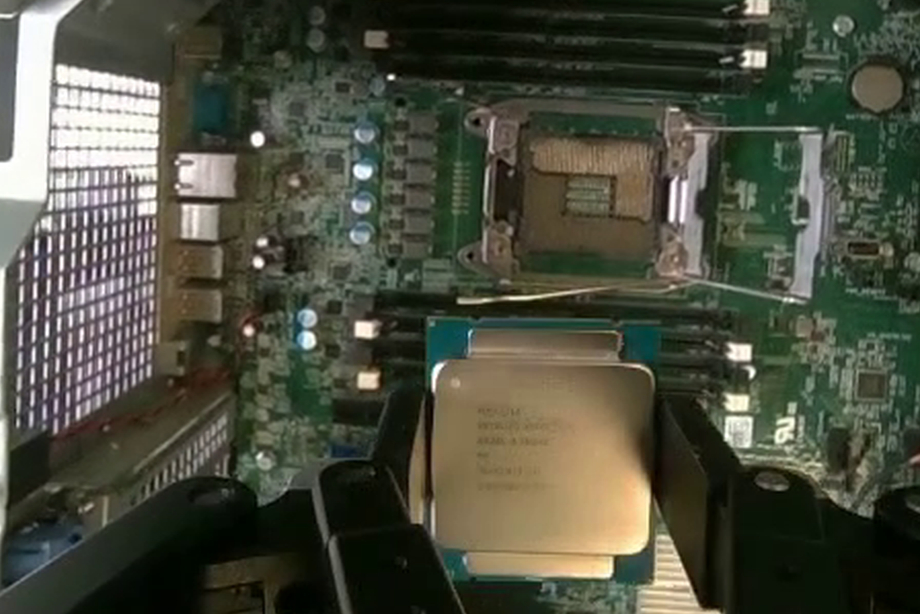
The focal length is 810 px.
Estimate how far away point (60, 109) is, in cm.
21.9
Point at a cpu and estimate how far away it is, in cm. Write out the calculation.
Location: (543, 456)
Endpoints: (530, 577), (536, 321)
Apparent span = sqrt((536 - 530)^2 + (577 - 321)^2) = 256 px
Real span: about 4.3 cm
Depth = focal length * real span / apparent span = 810 * 4.3 / 256 = 13.6 cm
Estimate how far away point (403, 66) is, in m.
0.34
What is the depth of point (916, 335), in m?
0.34
